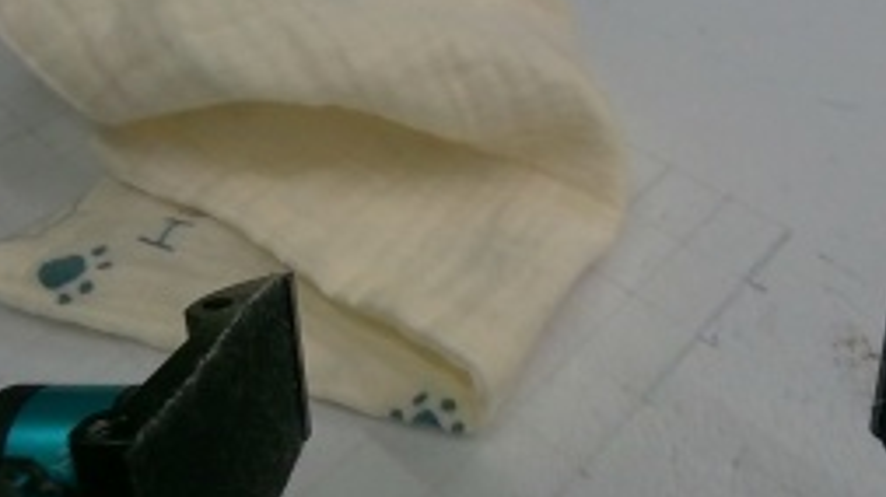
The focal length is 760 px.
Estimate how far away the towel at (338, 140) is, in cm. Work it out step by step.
Physical size ≈ 15.4 cm
Endpoints: (3, 41), (617, 224)
Apparent size = √((617 - 3)² + (224 - 41)²) = 641 px
Distance = focal length · physical size / apparent size = 760 · 15.4 / 641 = 18.3 cm
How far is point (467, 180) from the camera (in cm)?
20.5
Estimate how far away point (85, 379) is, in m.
0.174
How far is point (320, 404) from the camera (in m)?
0.171
